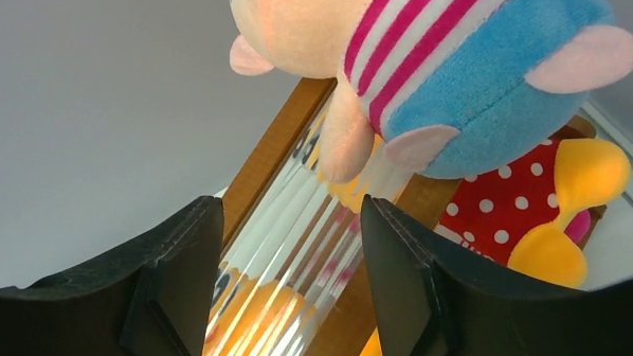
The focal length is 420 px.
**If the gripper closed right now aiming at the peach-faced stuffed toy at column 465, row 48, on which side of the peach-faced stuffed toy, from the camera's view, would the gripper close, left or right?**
left

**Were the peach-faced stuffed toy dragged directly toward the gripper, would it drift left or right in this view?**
left

